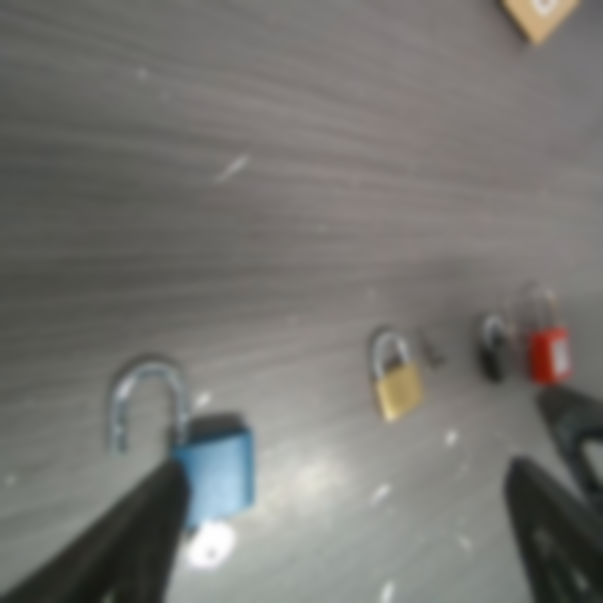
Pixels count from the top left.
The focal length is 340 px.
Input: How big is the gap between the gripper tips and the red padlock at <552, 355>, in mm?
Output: 304
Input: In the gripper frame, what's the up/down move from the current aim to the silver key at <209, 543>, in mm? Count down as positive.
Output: 88
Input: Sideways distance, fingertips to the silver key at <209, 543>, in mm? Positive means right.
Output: -64
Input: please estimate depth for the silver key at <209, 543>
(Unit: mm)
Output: 162
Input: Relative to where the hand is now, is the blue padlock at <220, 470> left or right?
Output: left
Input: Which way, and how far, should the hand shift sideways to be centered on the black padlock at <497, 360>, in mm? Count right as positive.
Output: 135
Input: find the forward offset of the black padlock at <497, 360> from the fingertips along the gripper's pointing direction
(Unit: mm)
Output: 171
